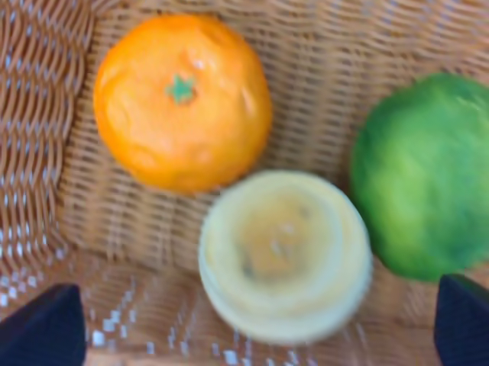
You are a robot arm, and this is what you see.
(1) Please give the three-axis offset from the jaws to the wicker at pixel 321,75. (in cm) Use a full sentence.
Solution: Your fingertips get to the wicker at pixel 321,75 if you move the hand 3 cm to the right, 4 cm up and 13 cm forward.
